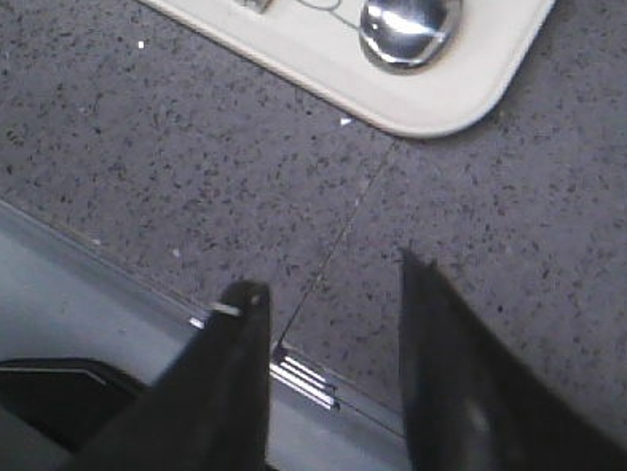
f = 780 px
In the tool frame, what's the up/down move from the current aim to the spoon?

5mm up

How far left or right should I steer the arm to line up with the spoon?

30mm to the right

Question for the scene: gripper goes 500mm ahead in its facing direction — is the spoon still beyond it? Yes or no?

no

